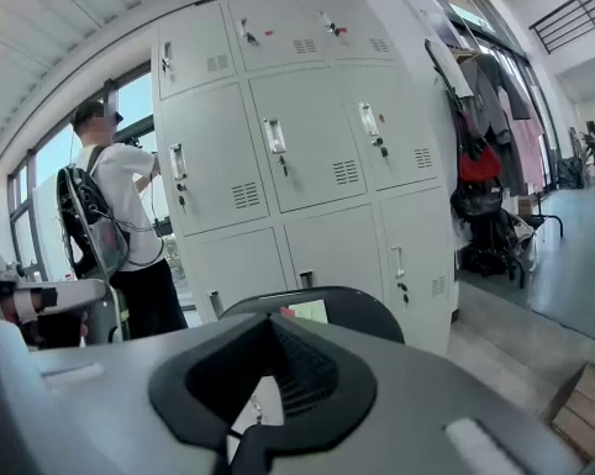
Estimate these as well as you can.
<question>Work out whether the spot at (343, 207) or the spot at (128, 122) is the more distant one. Tell me briefly.</question>
<answer>The spot at (128, 122) is the farther one.</answer>
<question>Find the depth of the spot at (173, 258). Tell me briefly.</question>
<answer>The depth is 48.1 inches.</answer>
<question>Depth of the spot at (226, 78) from the viewer? Tell me briefly.</question>
<answer>About 16.4 inches.</answer>
<question>Roughly how far is the spot at (128, 122) from the spot at (398, 284) in the actual scene? Tell me briefly.</question>
<answer>82.7 inches or so.</answer>
<question>Tell me the distance from the viewpoint to the spot at (414, 320). Tell me briefly.</question>
<answer>About 23.9 inches.</answer>
